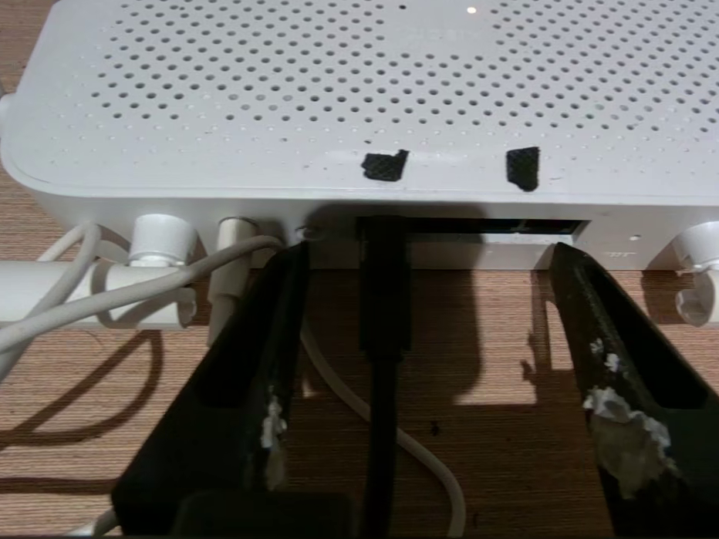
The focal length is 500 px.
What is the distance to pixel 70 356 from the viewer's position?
125 millimetres

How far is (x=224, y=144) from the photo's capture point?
0.109m

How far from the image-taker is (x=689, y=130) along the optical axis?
0.111 m

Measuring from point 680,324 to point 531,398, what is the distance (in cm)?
4.8

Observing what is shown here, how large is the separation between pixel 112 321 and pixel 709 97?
0.467 ft

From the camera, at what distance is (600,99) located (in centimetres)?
11.5

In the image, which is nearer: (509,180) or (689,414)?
(689,414)

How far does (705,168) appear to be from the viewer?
0.108 metres

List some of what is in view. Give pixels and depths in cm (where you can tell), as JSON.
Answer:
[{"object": "ethernet cable", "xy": [381, 303]}, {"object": "router", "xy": [427, 96], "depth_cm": 11.5}]

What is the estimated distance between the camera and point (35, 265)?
0.108 meters

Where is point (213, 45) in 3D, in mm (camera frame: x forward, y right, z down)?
(121, -34, -53)

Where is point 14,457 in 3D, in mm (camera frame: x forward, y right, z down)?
(115, -77, 42)

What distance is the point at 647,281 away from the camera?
134 mm

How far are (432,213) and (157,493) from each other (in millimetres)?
74

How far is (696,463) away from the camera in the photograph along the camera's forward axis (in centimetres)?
6.5

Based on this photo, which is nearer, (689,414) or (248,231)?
(689,414)

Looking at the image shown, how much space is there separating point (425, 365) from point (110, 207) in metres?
0.080
